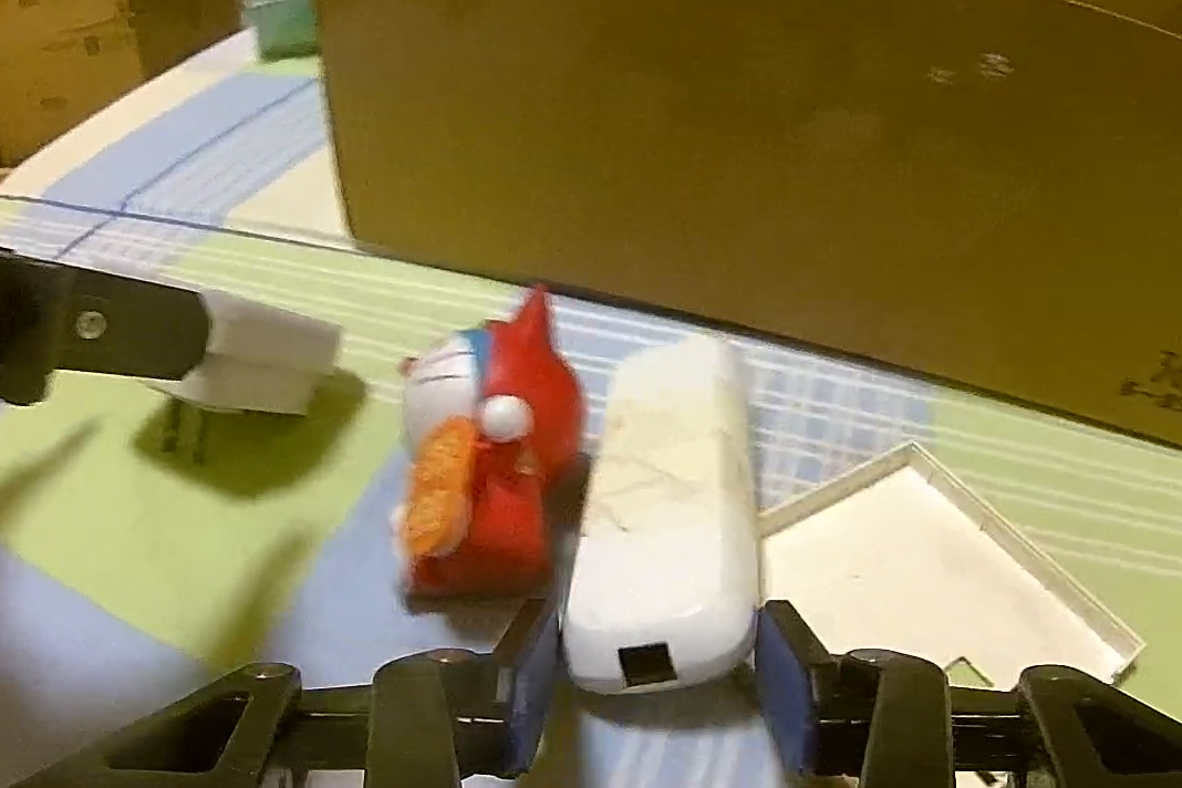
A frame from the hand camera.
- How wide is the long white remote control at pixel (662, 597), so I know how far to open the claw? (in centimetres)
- 3.5 cm
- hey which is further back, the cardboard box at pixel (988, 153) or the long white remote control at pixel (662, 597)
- The cardboard box
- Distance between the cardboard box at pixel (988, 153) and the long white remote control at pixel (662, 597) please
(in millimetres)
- 147 mm
